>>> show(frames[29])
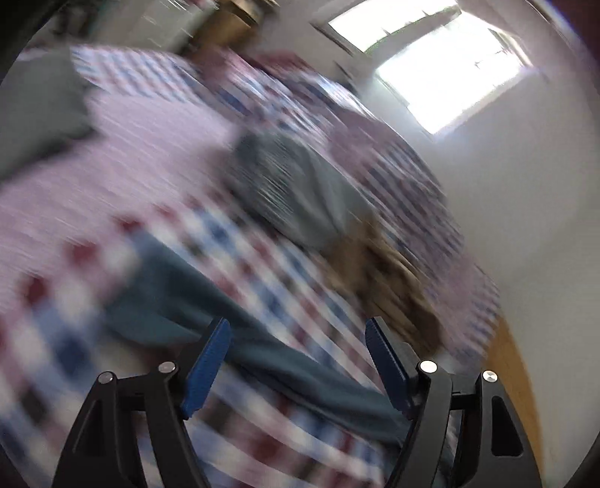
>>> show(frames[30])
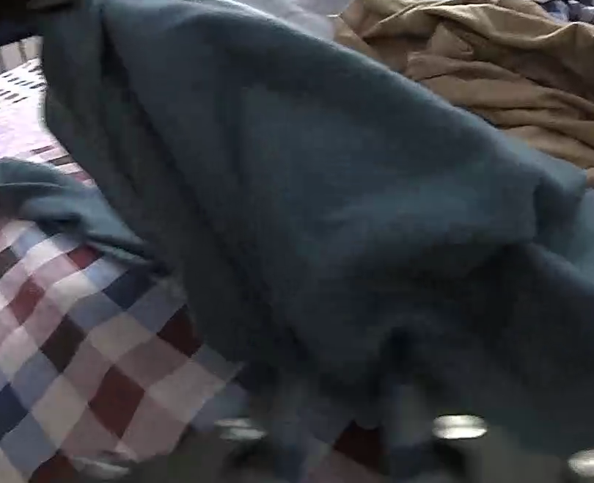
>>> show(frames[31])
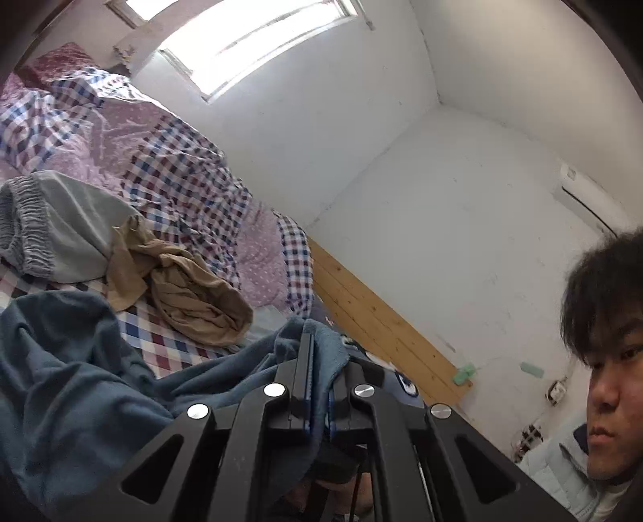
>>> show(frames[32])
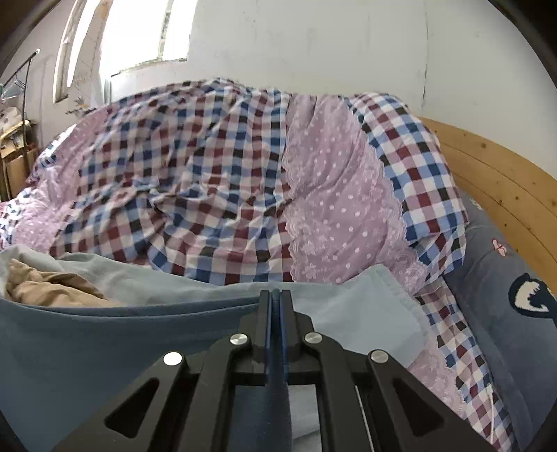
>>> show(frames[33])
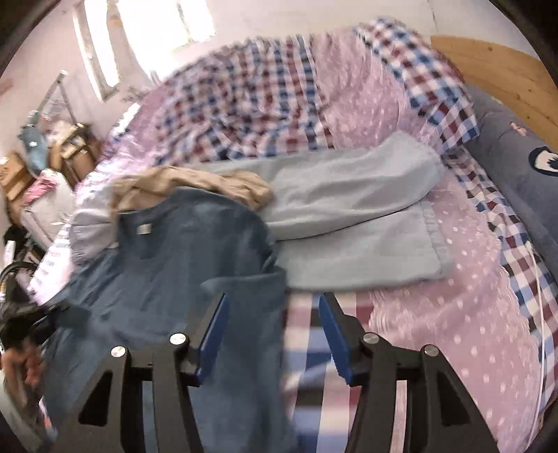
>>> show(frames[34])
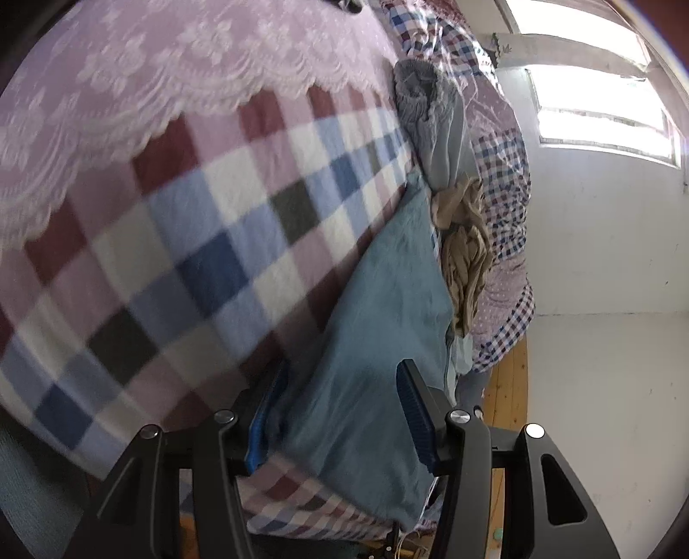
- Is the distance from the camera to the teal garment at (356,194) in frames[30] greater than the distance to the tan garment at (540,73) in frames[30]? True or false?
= False
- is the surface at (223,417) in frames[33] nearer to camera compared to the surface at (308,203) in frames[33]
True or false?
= True
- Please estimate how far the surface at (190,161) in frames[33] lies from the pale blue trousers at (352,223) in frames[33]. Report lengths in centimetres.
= 44.6
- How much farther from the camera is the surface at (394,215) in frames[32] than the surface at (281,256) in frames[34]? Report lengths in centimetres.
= 20.9
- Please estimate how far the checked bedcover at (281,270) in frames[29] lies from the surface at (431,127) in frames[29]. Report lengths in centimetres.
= 129.8
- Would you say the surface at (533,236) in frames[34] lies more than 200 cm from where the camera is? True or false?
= False
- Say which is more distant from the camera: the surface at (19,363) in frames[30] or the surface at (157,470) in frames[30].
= surface at (19,363) in frames[30]
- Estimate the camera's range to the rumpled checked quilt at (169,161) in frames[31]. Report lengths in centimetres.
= 61.0
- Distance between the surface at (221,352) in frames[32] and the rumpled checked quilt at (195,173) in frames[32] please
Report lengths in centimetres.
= 43.5
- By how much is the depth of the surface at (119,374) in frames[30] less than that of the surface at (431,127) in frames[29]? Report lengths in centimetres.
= 80.5
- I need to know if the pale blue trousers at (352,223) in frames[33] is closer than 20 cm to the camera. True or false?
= False
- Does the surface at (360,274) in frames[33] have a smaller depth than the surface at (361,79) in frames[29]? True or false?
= True
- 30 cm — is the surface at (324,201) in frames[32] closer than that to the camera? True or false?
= False
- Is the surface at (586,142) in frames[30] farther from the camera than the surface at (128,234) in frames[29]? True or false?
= True
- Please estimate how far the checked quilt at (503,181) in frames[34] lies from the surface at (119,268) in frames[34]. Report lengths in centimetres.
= 100.9
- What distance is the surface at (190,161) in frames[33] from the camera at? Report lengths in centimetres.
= 50.9
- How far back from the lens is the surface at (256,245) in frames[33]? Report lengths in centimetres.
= 25.4
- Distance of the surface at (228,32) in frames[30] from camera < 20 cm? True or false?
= True
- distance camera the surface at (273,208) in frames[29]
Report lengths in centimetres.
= 30.6
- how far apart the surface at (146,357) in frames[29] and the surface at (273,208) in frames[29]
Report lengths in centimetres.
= 24.1
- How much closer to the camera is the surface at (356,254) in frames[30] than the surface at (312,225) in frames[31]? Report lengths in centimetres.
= 172.8
